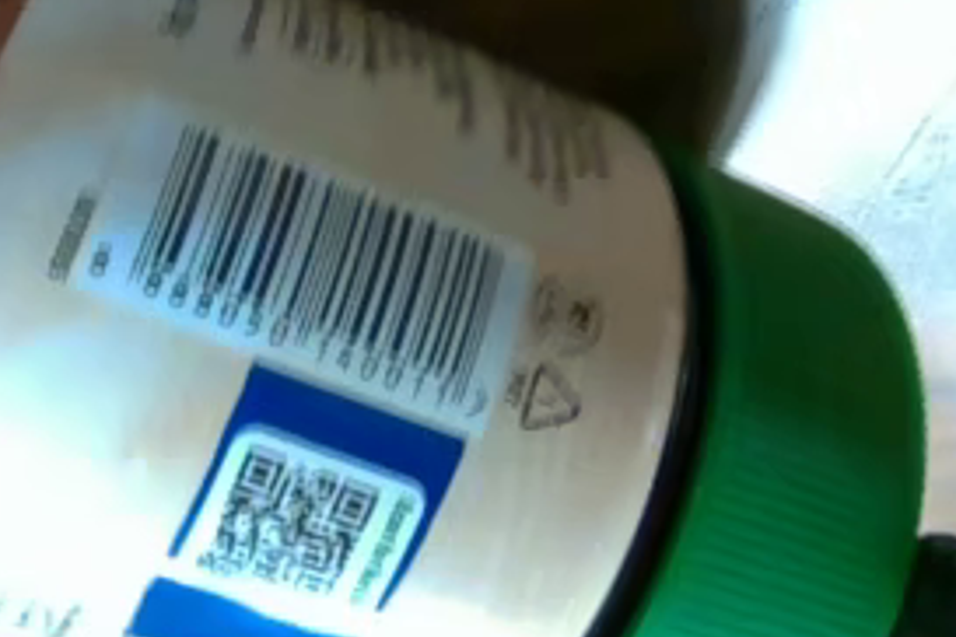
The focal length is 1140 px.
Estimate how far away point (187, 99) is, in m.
0.084
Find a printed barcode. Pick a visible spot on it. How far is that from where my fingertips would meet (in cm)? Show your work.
Where the fingertips would meet: at (314, 595), depth ≈ 9.5 cm
Printed barcode: at (309, 267), depth ≈ 8.2 cm
Ahead = object depth - fingertip depth = 8.2 - 9.5 = -1.3 cm
Right of the fingertips ≈ 0.0 cm
Down from the fingertips ≈ -2.8 cm
Total distance = √(ahead² + right² + down²) = √((-1.3)² + 0.0² + (-2.8)²) = 3.1 cm
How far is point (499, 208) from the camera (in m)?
0.089
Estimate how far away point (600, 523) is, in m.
0.086
